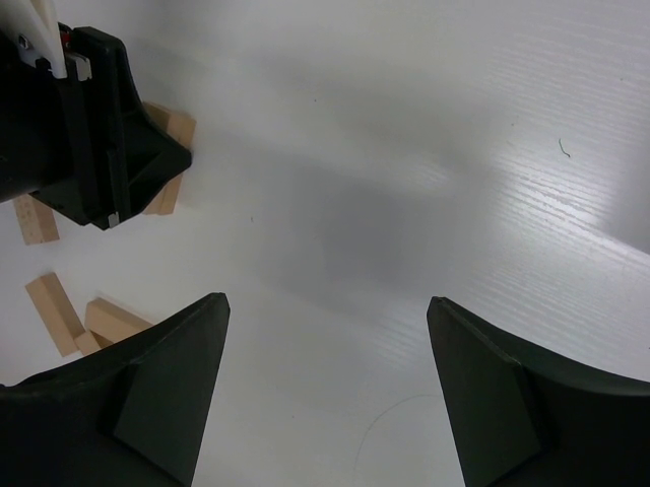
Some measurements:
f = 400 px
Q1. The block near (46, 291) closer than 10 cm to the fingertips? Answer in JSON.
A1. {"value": false}

